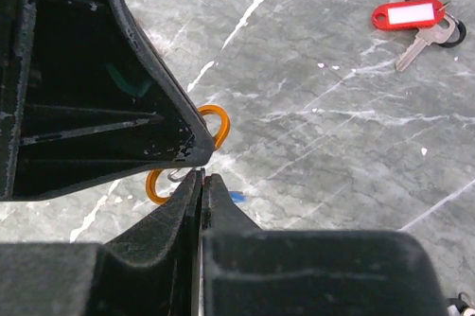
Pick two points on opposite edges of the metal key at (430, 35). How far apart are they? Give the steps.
Actual span ≈ 4.8 cm
Edge pixels: (397, 59), (453, 20)
Span in the image = √((453 - 397)² + (59 - 20)²) = 68 px
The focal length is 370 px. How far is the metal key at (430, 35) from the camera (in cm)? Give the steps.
Depth = focal length × actual span / span in the image = 370 × 4.8 / 68 = 26.1 cm
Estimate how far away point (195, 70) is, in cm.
28.3
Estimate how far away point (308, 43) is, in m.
0.281
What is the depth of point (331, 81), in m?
0.272
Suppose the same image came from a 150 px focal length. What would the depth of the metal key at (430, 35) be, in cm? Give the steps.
Depth = focal length × actual span / span in the image = 150 × 4.8 / 68 = 10.6 cm
